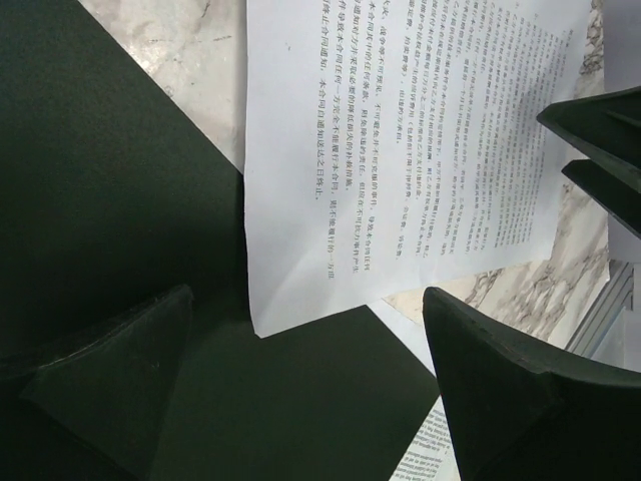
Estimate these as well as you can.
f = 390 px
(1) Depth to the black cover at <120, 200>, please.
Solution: 5.2 in
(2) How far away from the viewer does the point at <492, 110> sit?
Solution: 10.1 in
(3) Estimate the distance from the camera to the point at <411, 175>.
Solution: 8.6 in
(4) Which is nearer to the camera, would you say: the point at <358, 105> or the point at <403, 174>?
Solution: the point at <358, 105>
